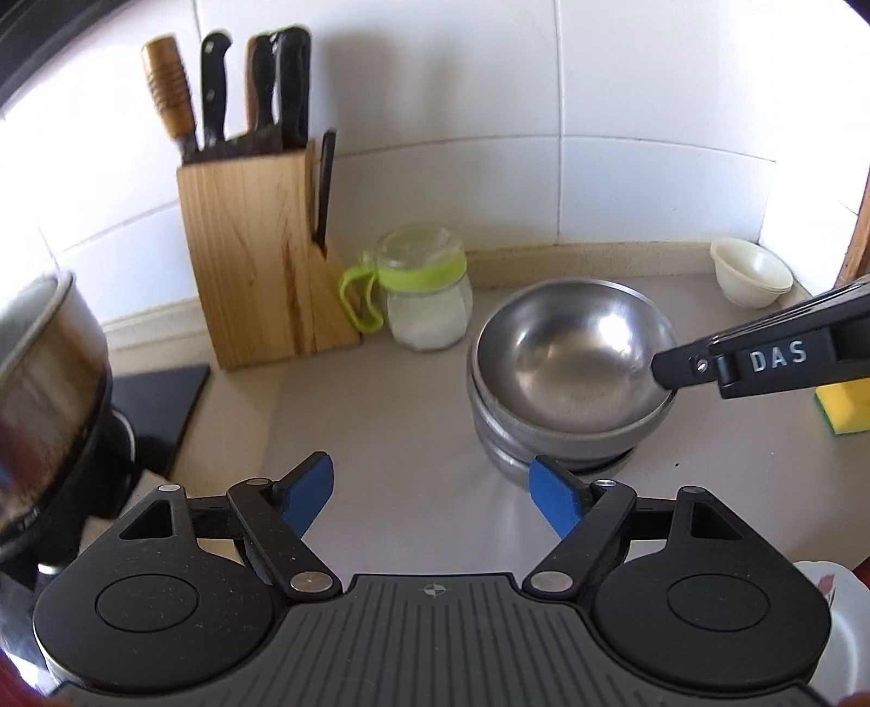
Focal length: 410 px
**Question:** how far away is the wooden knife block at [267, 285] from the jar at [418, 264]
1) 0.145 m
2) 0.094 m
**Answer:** 1

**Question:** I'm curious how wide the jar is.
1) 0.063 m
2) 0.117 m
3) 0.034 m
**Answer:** 2

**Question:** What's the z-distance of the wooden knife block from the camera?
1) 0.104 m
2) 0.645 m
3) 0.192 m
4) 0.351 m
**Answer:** 4

